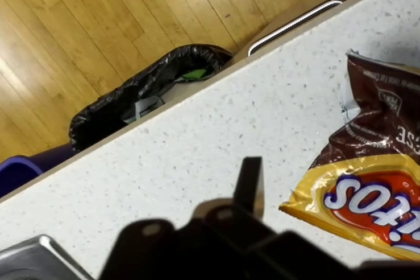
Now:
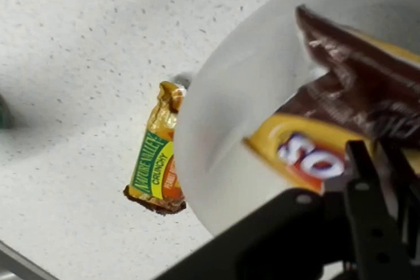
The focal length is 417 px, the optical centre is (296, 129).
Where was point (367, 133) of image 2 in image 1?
moved
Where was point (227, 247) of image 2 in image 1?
on the gripper
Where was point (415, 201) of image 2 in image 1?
on the gripper
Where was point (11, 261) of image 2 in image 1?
out of view
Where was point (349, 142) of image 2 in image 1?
moved
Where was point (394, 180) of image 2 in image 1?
on the gripper
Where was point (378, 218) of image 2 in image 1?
on the gripper
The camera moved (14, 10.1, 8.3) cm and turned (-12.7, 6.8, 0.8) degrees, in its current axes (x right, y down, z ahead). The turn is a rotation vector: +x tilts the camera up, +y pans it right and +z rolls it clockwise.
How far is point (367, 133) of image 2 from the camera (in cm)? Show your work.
In image 1: it moved, so can't triangulate
Depth by eye ≈ 15.7 cm
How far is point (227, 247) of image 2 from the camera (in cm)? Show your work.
In image 1: it moves with the camera, so can't triangulate
Depth by eye ≈ 10.0 cm
